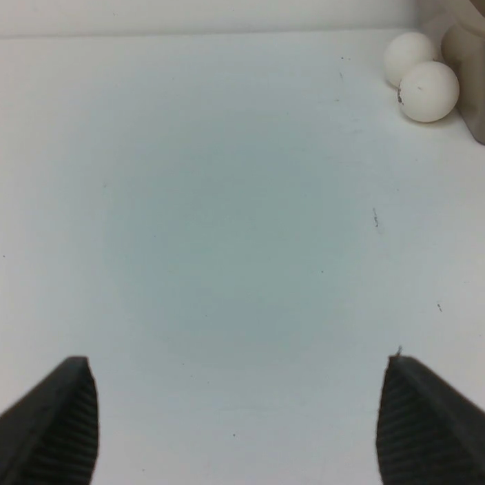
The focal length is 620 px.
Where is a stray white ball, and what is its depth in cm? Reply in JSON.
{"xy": [430, 83], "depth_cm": 40.7}
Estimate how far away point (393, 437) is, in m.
0.11
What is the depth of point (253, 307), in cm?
30.9
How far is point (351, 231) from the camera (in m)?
0.35
